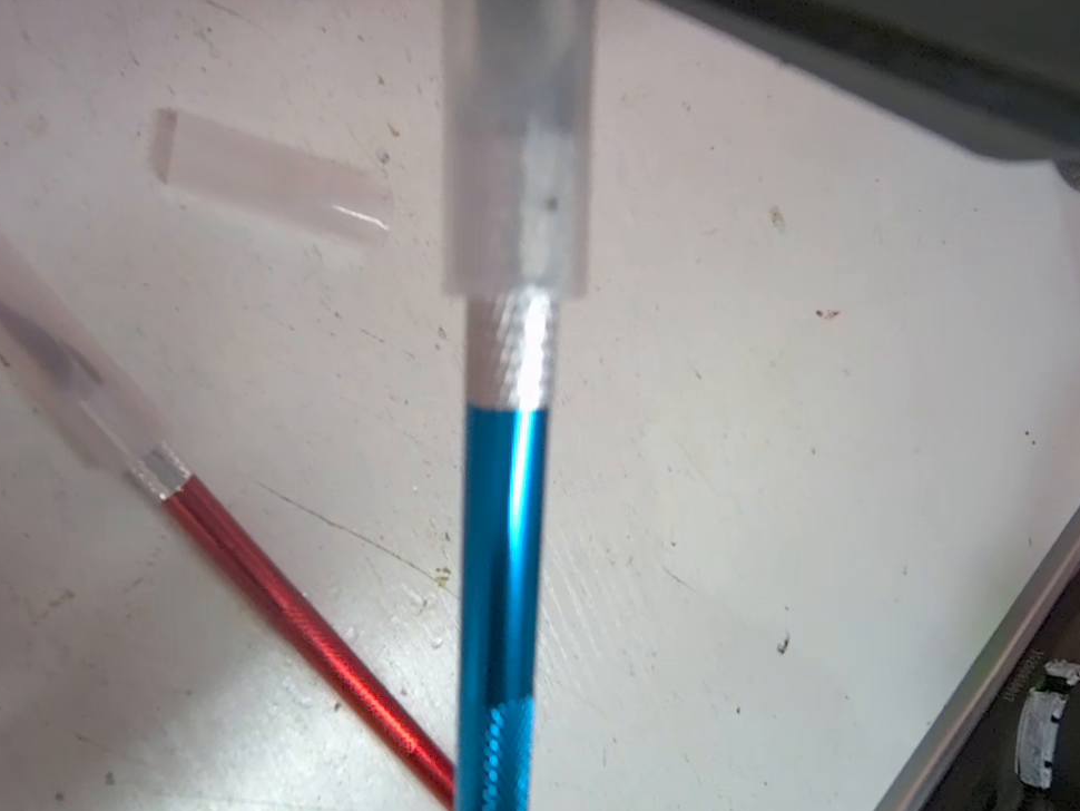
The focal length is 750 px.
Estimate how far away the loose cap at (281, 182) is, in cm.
13.6
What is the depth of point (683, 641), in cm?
20.5
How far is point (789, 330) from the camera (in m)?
0.23
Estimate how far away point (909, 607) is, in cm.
26.6
